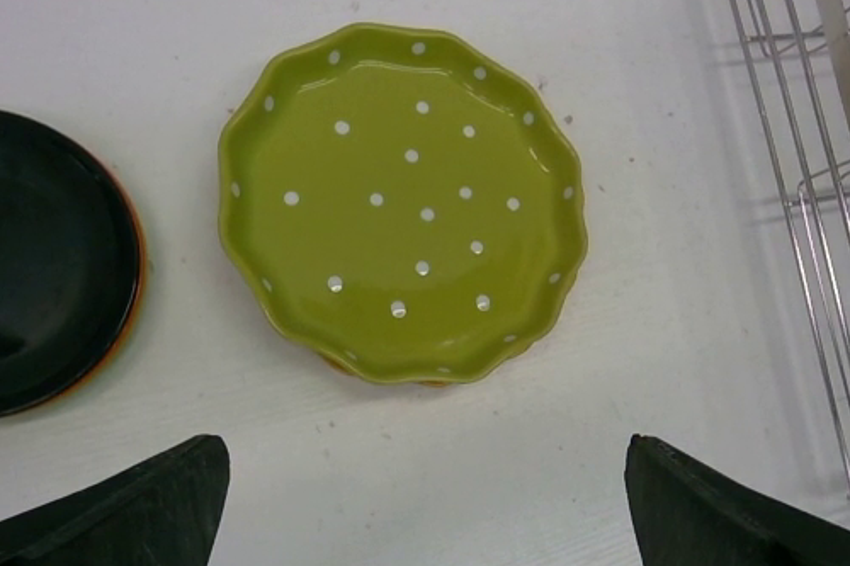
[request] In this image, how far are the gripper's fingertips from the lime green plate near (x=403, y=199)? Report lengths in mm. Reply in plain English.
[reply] It's 225 millimetres.
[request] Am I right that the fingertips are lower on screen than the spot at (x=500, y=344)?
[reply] Yes.
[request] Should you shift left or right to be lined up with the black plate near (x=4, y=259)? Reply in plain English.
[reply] I'm going with left.
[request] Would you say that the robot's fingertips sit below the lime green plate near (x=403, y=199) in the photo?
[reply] Yes.
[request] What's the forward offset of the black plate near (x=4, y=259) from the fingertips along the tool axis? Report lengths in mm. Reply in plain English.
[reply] About 160 millimetres.
